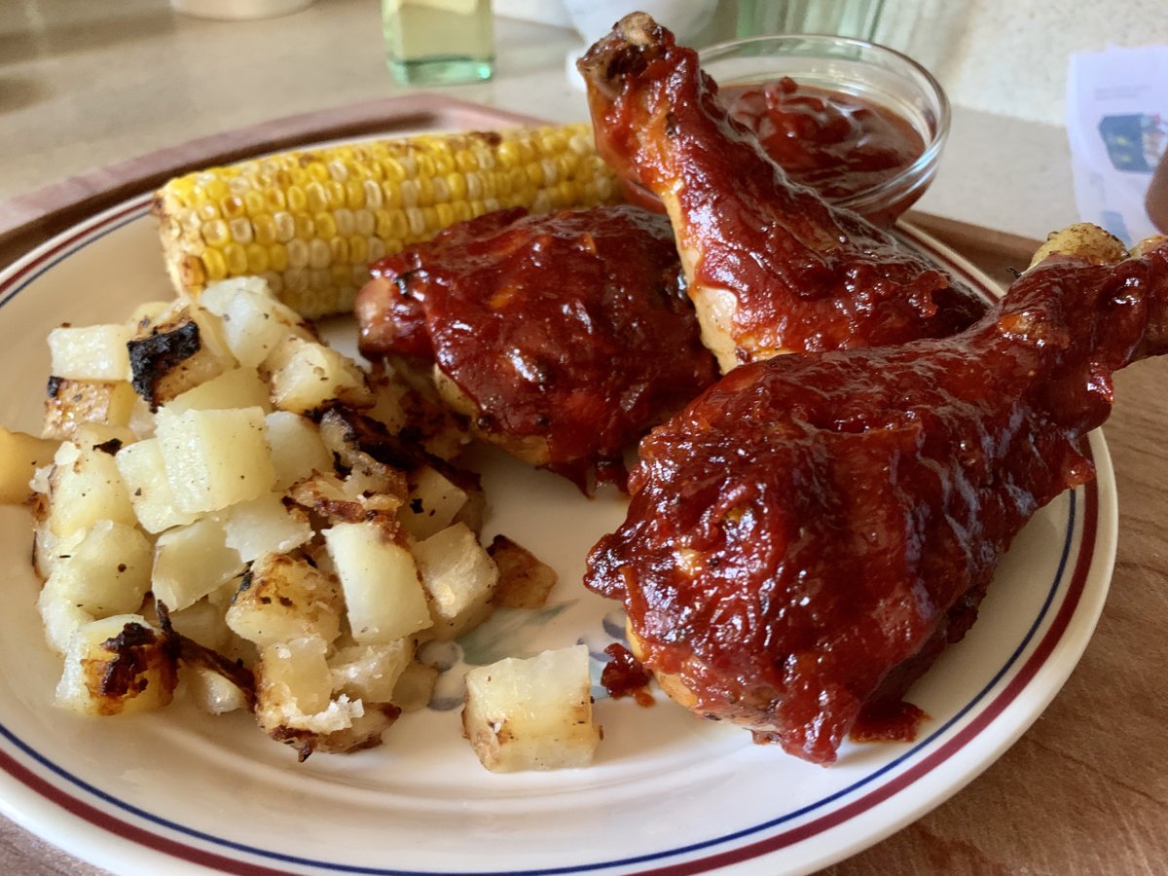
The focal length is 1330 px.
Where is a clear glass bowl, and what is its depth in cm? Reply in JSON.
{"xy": [857, 83], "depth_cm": 45.1}
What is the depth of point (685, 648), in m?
0.276
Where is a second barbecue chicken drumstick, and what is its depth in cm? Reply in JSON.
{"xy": [754, 216], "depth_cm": 33.5}
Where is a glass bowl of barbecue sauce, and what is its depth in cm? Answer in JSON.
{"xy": [836, 116], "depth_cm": 42.0}
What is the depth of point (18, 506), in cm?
33.2
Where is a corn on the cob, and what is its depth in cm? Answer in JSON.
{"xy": [361, 204], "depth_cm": 39.4}
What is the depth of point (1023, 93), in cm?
57.2
